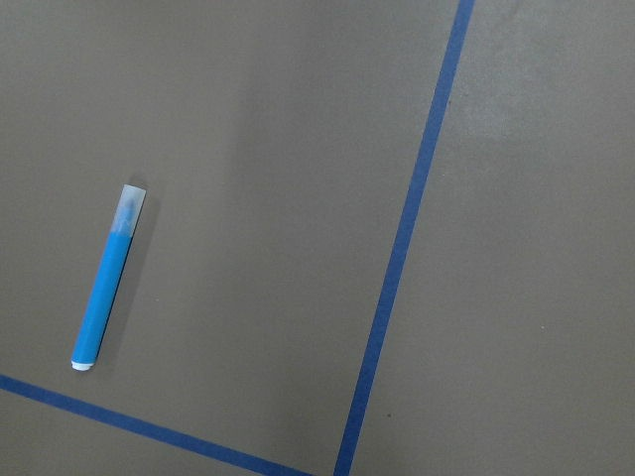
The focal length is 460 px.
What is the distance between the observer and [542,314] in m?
0.297

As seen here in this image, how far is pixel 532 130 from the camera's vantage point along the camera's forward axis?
1.005ft

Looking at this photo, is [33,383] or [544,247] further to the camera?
[33,383]

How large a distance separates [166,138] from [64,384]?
0.192m

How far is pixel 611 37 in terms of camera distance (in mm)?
305

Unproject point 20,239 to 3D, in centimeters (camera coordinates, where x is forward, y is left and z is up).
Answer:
(34.0, 22.1, -0.2)

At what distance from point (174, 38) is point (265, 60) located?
7.2 centimetres

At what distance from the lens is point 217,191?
1.070ft

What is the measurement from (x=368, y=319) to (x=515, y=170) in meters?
0.140

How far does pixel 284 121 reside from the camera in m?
0.325

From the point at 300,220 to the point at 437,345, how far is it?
0.408ft

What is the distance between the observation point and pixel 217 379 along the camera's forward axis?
1.037ft

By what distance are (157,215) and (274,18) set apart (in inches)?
6.54

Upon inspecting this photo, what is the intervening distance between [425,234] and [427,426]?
126mm

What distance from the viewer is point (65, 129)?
34.3 cm

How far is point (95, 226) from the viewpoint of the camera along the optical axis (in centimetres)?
33.4

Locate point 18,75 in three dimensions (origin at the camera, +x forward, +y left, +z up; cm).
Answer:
(35.1, 23.0, 12.4)

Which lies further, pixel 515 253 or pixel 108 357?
pixel 108 357

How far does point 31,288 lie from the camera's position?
336 millimetres

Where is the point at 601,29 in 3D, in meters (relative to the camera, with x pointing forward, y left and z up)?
(0.306, -0.191, 0.139)

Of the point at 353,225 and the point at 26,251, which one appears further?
the point at 26,251
